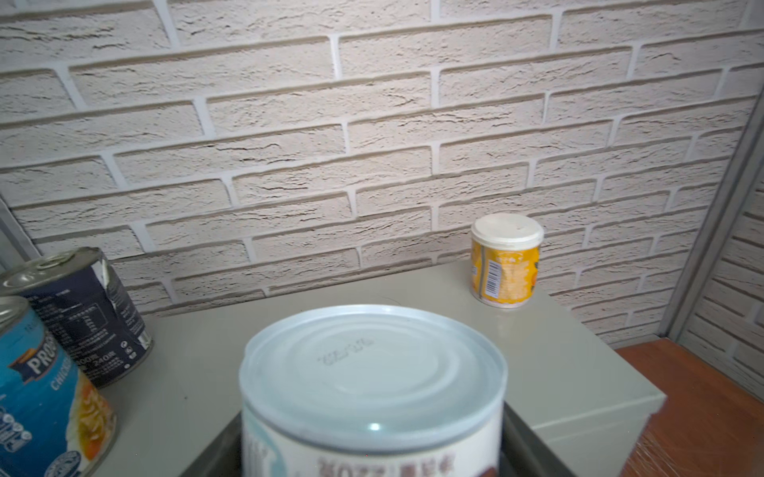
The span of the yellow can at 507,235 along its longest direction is 9.3 centimeters.
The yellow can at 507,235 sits 25.7 centimeters from the camera.
